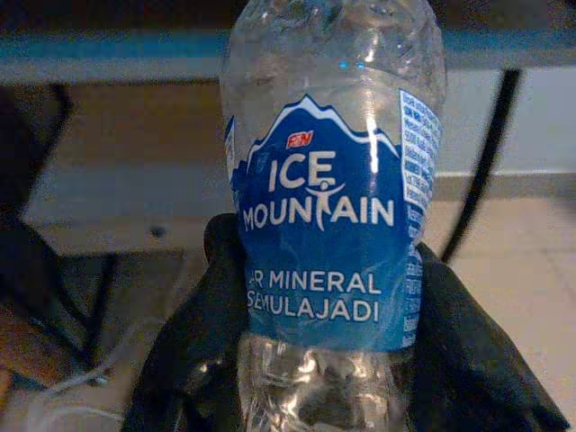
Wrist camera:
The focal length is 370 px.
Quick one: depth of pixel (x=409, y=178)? ~65 mm
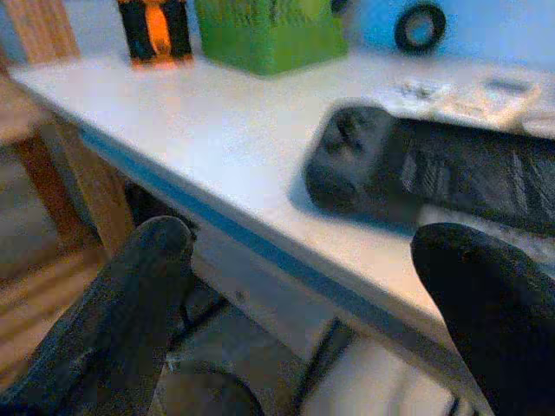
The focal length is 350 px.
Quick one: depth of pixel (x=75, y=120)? ~348 mm
